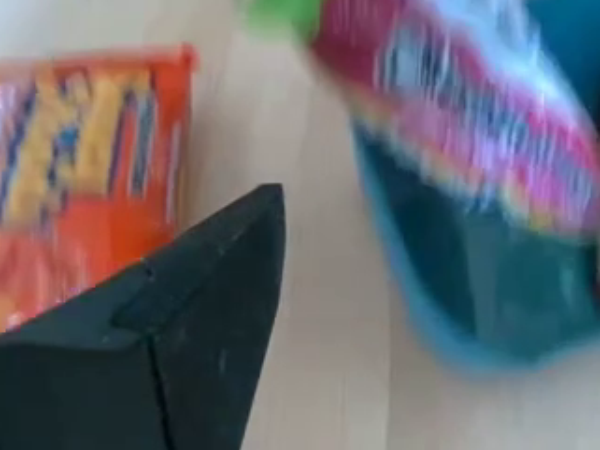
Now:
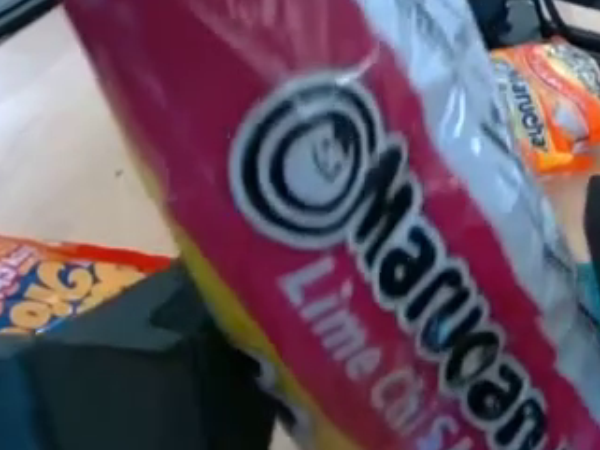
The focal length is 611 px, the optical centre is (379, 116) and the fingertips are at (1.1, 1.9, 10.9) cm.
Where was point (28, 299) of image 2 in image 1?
[37, 119]
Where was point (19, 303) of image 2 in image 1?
[29, 124]
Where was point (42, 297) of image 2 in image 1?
[48, 116]
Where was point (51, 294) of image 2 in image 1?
[55, 110]
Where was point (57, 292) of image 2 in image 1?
[60, 107]
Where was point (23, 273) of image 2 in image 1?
[24, 97]
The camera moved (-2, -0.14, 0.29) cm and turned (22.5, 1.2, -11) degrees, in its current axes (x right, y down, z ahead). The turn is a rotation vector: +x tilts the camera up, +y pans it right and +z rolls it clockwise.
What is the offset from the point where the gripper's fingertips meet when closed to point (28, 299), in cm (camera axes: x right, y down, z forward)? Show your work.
In image 1: (37, 119)
Lens distortion: small
Without the rotation = (37, 119) rotated by (-22.5, -1.2, 11) degrees = (-20, 297)
Shift in x = -20 - 28 = -48 px
Pixels from centre = -20 - 379 = -399 px
Depth = (focal length · move right - pixels from centre · move ahead) / shift = (611 · (-2) - (-399) · 0.29) / (-48) = (-1222 - (-115.71)) / (-48) = -1106.29 / (-48) = 23.0 cm
Right of the camera ≈ -13.4 cm
Down from the camera ≈ 7.0 cm
From the fingertips = (right, down, depth) - fingertips = (-13.4, 7.0, 23.0) - (1.1, 1.9, 10.9) = (-14.5, 5.1, 12.1) cm
Between the fingers? no
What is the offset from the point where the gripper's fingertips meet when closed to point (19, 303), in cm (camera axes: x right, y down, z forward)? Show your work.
In image 1: (29, 124)
Lens distortion: small
Without the rotation = (29, 124) rotated by (-22.5, -1.2, 11) degrees = (-30, 301)
Shift in x = -30 - 19 = -49 px
Pixels from centre = -30 - 379 = -409 px
Depth = (focal length · move right - pixels from centre · move ahead) / shift = (611 · (-2) - (-409) · 0.29) / (-49) = (-1222 - (-118.61)) / (-49) = -1103.39 / (-49) = 22.5 cm
Right of the camera ≈ -13.5 cm
Down from the camera ≈ 7.0 cm
From the fingertips = (right, down, depth) - fingertips = (-13.5, 7.0, 22.5) - (1.1, 1.9, 10.9) = (-14.6, 5.1, 11.6) cm
Between the fingers? no
